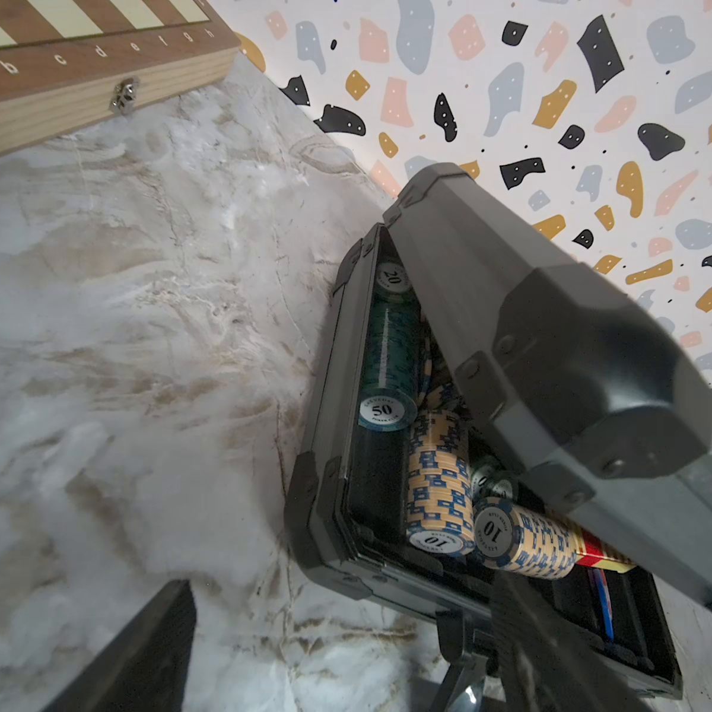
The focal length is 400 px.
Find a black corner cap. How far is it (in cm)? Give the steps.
Position in the image: (607, 381)
Endpoints: (543, 425), (659, 326)
Size in the image = sqrt((659 - 543)**2 + (425 - 326)**2) = 153 px
Physical size ~ 4.1 cm
Distance = focal length * physical size / size in the image = 400 * 4.1 / 153 = 10.7 cm
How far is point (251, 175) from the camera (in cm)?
28.6
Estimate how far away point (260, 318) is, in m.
0.24
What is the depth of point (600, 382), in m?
0.11
